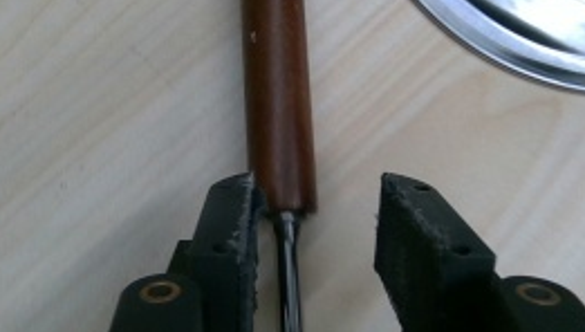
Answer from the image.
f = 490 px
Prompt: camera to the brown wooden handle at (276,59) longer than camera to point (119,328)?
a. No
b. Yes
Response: b

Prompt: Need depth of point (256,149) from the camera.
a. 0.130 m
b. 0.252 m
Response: a

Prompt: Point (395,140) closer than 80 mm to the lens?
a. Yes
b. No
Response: b

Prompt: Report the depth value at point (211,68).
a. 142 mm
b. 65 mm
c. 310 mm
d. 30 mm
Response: a

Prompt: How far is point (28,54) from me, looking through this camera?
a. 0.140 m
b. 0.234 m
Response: a

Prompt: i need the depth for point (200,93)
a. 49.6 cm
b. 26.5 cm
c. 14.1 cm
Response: c

